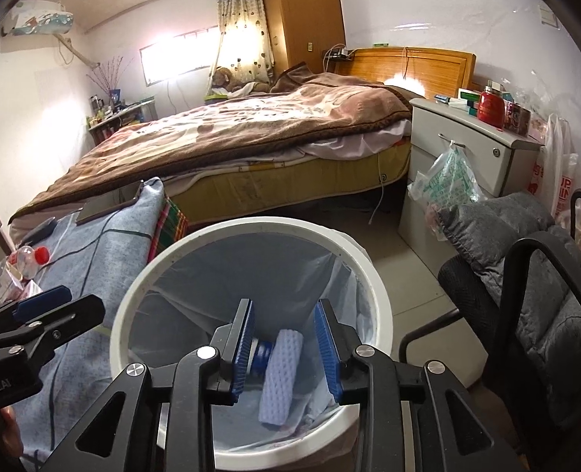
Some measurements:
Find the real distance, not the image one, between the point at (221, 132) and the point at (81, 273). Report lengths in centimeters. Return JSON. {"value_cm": 77.8}
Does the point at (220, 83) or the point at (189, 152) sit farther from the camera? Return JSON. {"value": "point at (220, 83)"}
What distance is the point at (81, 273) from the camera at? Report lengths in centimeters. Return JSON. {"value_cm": 22.1}
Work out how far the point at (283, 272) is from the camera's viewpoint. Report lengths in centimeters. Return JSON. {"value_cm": 26.8}
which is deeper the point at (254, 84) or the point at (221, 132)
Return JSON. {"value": "point at (254, 84)"}
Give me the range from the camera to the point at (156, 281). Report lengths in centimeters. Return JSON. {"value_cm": 22.2}
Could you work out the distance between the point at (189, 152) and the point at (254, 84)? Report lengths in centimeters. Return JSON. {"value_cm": 198.2}
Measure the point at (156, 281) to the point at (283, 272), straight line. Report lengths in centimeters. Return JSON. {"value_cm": 14.1}
